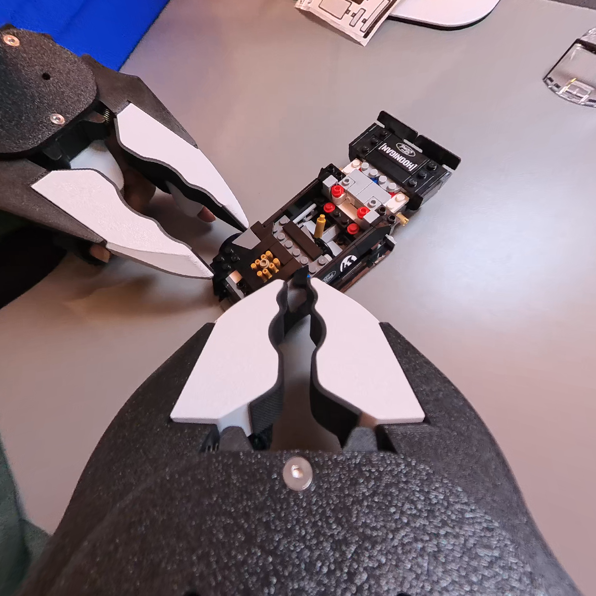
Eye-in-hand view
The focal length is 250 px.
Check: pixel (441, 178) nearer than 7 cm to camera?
no

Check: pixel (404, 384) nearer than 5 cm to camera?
no

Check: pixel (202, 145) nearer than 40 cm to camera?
yes

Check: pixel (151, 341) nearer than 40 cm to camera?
yes

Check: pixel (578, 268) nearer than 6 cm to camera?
no

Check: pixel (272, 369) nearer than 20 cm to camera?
yes

